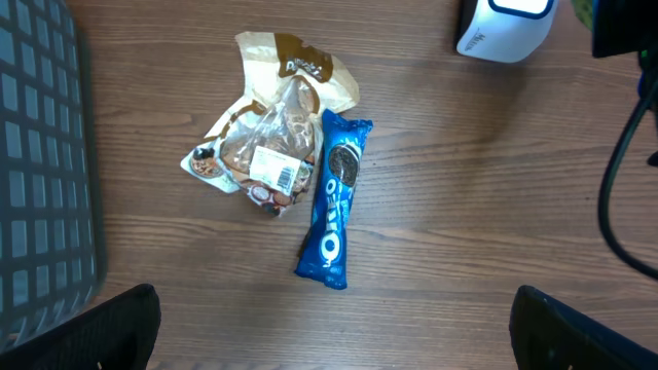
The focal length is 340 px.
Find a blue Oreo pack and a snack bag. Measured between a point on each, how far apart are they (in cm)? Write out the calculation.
Blue Oreo pack: at (323, 261), depth ≈ 36.0 cm
Snack bag: at (254, 157), depth ≈ 34.8 cm
Gap in the image plane ≈ 13.2 cm
Depth gap = 36.0 - 34.8 = 1.2 cm
Total distance = √(gap in the image plane² + depth gap²) = √(13.2² + 1.2²) = 13.3 cm
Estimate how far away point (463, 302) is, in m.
0.404
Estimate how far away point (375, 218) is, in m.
0.404
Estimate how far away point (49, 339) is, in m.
0.065
